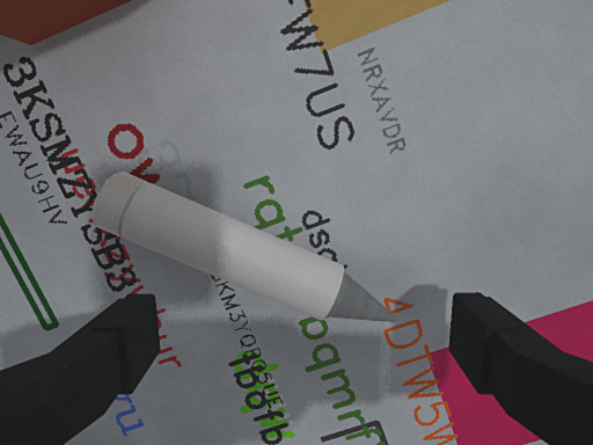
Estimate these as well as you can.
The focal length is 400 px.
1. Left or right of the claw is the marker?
Left
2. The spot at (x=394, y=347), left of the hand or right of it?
Right
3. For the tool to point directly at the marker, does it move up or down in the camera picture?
Up
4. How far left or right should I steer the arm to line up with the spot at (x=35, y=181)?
Left 8.0 centimetres
